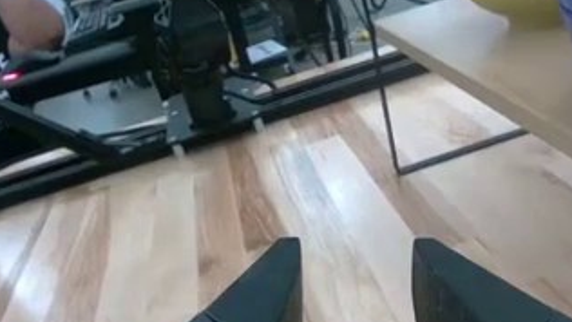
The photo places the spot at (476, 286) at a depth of 3.2 inches.
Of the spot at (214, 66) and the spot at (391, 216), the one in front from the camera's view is the spot at (391, 216).
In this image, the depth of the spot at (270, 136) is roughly 29.5 inches.
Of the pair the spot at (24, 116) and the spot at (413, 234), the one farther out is the spot at (24, 116).
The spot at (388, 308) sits 15.8 inches from the camera.
